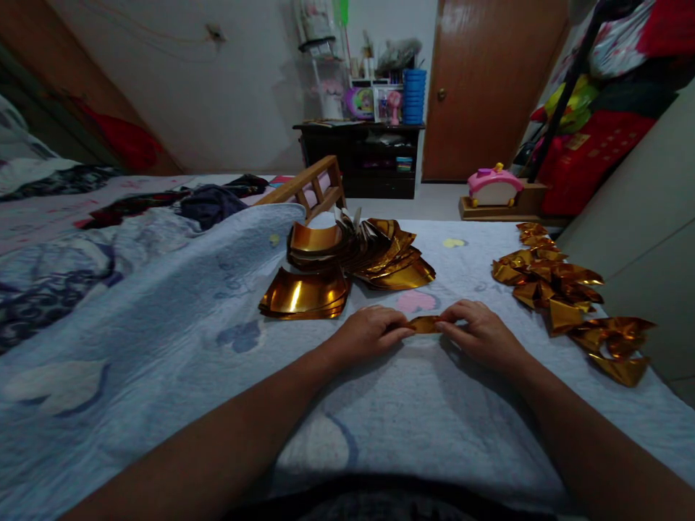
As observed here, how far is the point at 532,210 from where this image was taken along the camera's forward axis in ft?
3.21

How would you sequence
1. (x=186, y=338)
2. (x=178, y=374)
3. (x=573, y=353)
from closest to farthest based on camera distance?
1. (x=573, y=353)
2. (x=178, y=374)
3. (x=186, y=338)

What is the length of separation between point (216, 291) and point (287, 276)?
0.16m

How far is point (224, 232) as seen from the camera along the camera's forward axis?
522 mm

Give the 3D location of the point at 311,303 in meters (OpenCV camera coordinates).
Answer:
(-0.053, 0.090, 0.379)

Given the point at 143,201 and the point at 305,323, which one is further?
the point at 143,201

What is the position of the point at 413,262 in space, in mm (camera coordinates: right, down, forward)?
(136, 5, 444)

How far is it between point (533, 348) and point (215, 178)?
59.35 inches

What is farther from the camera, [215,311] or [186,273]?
[215,311]

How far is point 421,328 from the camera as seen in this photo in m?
0.32

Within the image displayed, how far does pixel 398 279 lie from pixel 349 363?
205 millimetres

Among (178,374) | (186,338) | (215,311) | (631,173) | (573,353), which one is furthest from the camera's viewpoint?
(631,173)

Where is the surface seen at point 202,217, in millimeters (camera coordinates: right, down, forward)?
(-327, -136, 602)

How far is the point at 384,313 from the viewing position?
0.30 metres

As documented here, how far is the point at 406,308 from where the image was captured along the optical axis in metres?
0.38

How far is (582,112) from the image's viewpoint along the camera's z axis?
98.4cm

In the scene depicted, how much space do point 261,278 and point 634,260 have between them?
47.43 inches

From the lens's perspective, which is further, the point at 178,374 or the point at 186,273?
the point at 186,273

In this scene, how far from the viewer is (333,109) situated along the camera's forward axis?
5.619 feet

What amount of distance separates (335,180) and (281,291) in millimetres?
928

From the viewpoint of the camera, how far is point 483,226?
553 millimetres

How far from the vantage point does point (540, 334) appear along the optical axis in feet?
0.97

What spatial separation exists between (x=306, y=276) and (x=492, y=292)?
34.1cm
